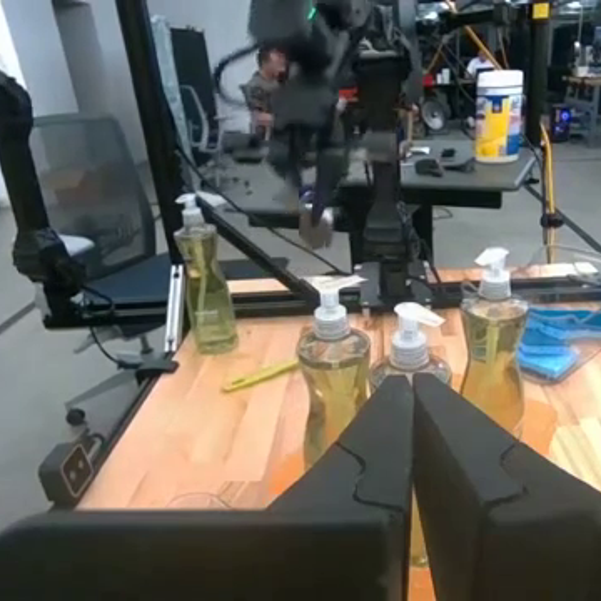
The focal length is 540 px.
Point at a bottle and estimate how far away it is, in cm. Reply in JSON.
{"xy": [211, 316], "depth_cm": 84.2}
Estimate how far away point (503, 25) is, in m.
1.38
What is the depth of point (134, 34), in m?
0.78
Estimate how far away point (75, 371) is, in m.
2.47
